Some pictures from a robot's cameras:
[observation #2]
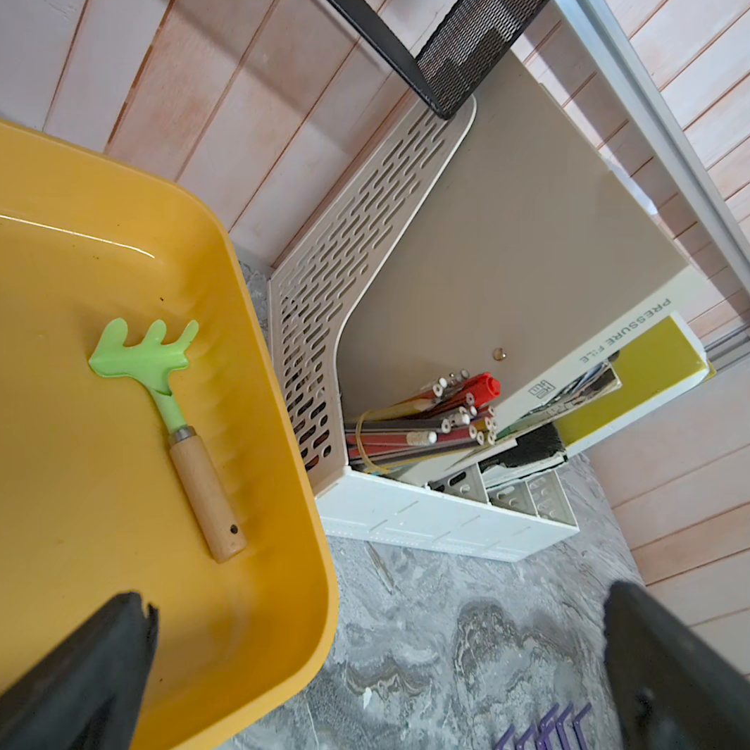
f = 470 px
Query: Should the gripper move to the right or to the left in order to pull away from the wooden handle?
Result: right
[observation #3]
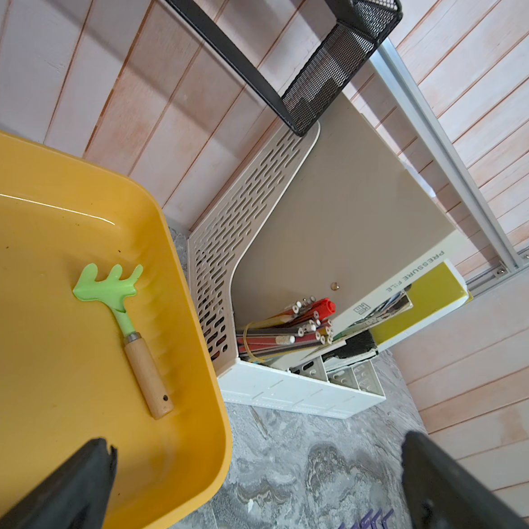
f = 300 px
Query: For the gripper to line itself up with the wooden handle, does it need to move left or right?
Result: left
